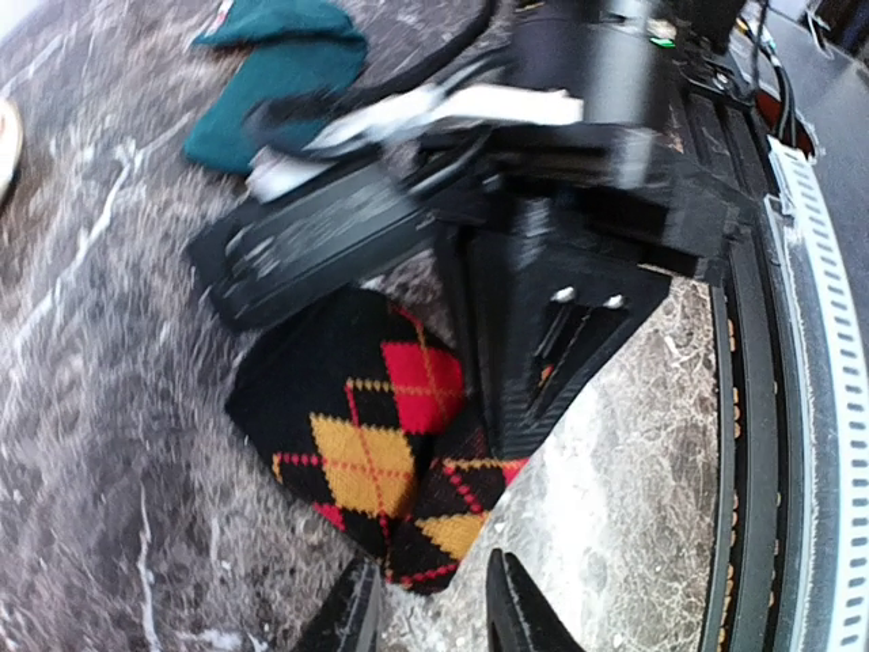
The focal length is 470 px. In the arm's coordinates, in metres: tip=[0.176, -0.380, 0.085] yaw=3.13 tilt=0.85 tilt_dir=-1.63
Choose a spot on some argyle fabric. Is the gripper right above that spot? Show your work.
Argyle fabric: at (348, 397)
Where the gripper would land: (425, 560)
Offset right in the picture ≈ -0.026 m
Offset up in the picture ≈ 0.057 m
Picture right, in the arm's axes = (cos(yaw), sin(yaw)) = (cos(3.13), sin(3.13)) = (-1.000, 0.012)
Picture up, in the arm's axes = (-sin(yaw), cos(yaw)) = (-0.012, -1.000)
Move = offset right × picture right + offset up × picture up = -0.026 × (-1.000, 0.012) + 0.057 × (-0.012, -1.000) = (0.025, -0.057) m
Goal = tip + move = (0.176, -0.380) + (0.025, -0.057) = (0.201, -0.437) m
Length of the move = √(0.025² + (-0.057)²) = 0.062 m
Lined up (within 0.02 m)? 0.062 ≥ 0.02, so no
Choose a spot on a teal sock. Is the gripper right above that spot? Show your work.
Teal sock: at (308, 50)
Where the gripper would land: (425, 560)
Offset right in the picture ≈ -0.069 m
Offset up in the picture ≈ 0.282 m
Picture right, in the arm's axes = (cos(yaw), sin(yaw)) = (cos(3.13), sin(3.13)) = (-1.000, 0.012)
Picture up, in the arm's axes = (-sin(yaw), cos(yaw)) = (-0.012, -1.000)
Move = offset right × picture right + offset up × picture up = -0.069 × (-1.000, 0.012) + 0.282 × (-0.012, -1.000) = (0.066, -0.283) m
Goal = tip + move = (0.176, -0.380) + (0.066, -0.283) = (0.242, -0.663) m
Length of the move = √(0.066² + (-0.283)²) = 0.291 m
Lined up (within 0.02 m)? 0.291 ≥ 0.02, so no
